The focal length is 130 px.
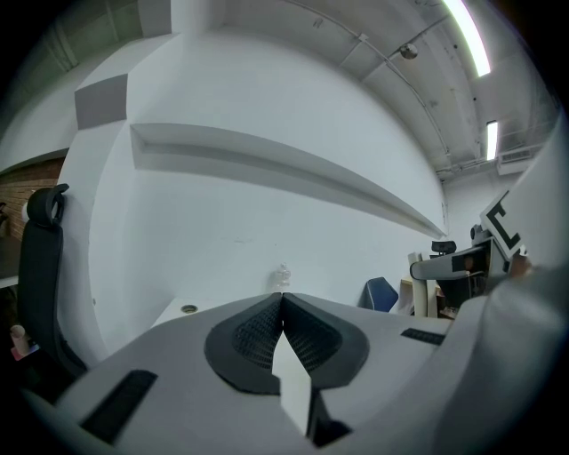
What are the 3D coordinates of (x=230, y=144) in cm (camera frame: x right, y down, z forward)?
(-21.6, -35.0, 48.8)

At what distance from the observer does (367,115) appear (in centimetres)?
74.4

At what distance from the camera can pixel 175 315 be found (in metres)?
0.33

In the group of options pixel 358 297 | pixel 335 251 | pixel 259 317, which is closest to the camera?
pixel 259 317

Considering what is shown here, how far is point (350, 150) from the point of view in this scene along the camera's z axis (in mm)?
614

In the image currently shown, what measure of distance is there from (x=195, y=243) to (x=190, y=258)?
61 mm

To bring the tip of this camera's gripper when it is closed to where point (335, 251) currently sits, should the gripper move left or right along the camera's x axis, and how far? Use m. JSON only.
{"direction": "right", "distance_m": 0.292}

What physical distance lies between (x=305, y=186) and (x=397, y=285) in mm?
1339

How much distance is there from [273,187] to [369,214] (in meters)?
0.70

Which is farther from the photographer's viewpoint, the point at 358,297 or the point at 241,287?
the point at 358,297

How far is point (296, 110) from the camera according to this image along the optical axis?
0.51m

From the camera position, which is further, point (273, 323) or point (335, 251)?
point (335, 251)

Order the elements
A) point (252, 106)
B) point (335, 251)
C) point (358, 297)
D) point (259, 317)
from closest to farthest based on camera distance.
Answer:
1. point (259, 317)
2. point (252, 106)
3. point (335, 251)
4. point (358, 297)

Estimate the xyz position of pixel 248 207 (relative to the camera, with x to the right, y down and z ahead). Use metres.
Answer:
(-0.145, -0.088, 0.561)

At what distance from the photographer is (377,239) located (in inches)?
34.38

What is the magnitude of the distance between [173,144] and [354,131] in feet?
3.15

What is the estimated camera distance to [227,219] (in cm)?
53.0

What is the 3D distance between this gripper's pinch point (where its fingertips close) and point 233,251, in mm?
477

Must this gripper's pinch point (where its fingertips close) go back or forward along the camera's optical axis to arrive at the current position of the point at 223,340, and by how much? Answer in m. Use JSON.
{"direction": "back", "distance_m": 0.065}

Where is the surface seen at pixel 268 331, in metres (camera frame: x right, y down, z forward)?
(-0.010, 0.070, 0.077)

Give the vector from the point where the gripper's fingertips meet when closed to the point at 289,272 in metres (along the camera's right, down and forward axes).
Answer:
(0.021, 0.131, 0.428)

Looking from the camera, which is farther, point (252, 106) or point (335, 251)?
point (335, 251)

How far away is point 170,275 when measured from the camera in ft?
1.43

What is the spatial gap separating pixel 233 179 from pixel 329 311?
0.59 meters

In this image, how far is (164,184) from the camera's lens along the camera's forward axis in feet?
1.43

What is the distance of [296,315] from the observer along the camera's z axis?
3.25 inches

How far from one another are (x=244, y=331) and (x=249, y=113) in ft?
2.11
